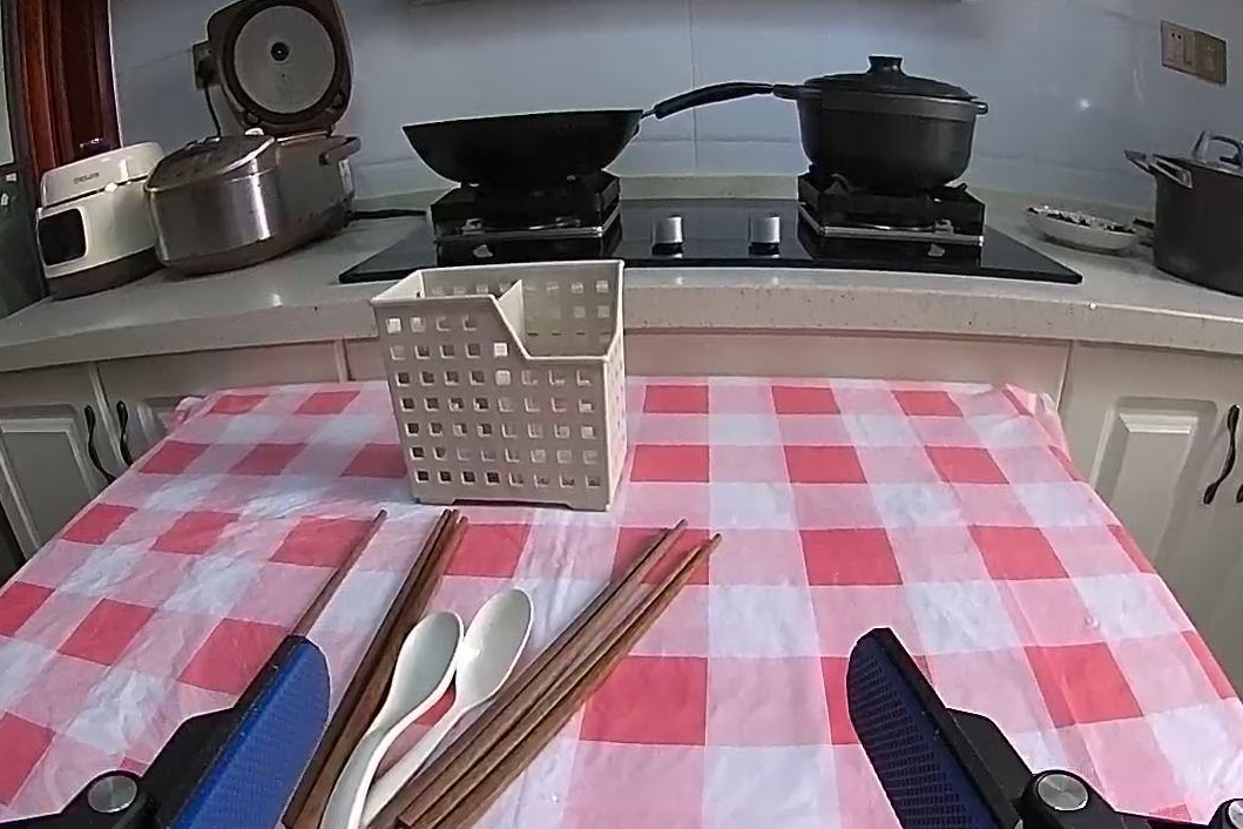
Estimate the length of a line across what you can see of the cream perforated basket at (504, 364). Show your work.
Real size ≈ 16.4 cm
Edge pixels: (497, 265), (502, 501)
Size in the image = √((502 - 497)² + (501 - 265)²) = 236 px
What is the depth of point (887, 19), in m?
0.959
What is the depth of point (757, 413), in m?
0.597
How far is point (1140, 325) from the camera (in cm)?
55.9
